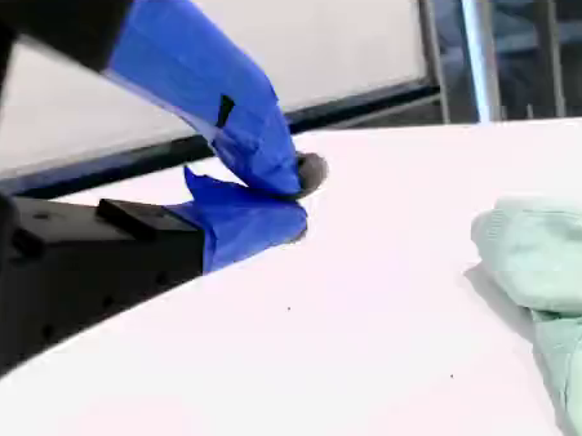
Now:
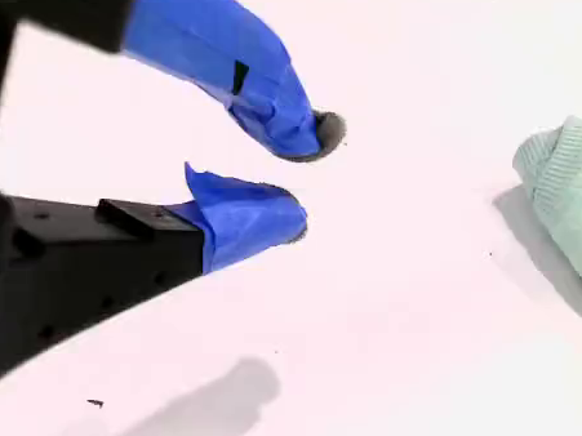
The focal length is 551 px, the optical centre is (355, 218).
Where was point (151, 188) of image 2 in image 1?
[110, 367]
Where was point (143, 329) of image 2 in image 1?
out of view
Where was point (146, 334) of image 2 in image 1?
out of view
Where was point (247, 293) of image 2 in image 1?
out of view
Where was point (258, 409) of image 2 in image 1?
out of view
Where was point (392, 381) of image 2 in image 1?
out of view
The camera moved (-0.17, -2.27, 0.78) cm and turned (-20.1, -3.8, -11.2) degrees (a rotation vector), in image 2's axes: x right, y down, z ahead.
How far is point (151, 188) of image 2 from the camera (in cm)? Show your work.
Match in image 1: (110, 367)
Lens distortion: too large to triangulate
Estimated depth ≈ 24.7 cm
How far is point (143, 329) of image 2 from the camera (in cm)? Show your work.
Match in image 1: out of view, so can't triangulate
Estimated depth ≈ 17.0 cm
